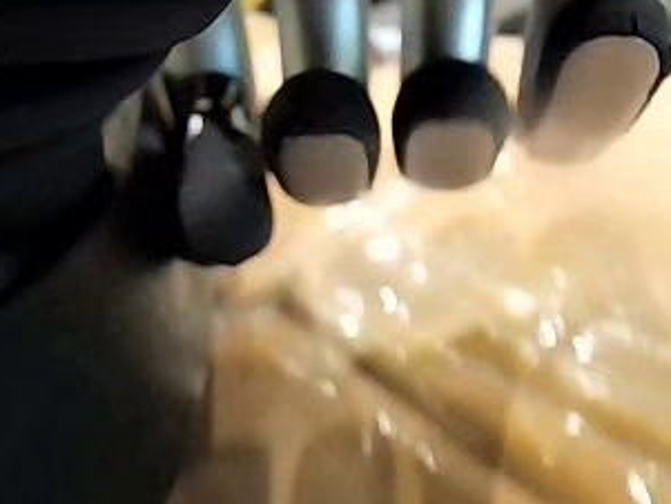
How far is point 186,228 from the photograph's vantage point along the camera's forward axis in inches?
3.91

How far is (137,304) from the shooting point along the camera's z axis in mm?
94

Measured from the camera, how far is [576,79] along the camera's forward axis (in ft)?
0.344

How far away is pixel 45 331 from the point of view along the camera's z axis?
7.9cm

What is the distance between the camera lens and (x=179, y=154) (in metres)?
0.099

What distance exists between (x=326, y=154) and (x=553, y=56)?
0.131ft

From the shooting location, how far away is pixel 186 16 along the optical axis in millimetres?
64

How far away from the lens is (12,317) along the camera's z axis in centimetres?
7.5

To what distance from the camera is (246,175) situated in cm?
10.5

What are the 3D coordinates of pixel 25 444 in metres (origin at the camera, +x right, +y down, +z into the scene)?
(-0.037, 0.023, 0.082)

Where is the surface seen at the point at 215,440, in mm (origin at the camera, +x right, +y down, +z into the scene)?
(-25, 39, 145)

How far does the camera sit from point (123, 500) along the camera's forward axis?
0.101 meters

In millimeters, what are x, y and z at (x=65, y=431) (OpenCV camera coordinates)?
(-34, 23, 88)

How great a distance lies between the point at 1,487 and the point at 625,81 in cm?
10.4

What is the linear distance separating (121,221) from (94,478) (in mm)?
36

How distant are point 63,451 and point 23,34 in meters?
0.055
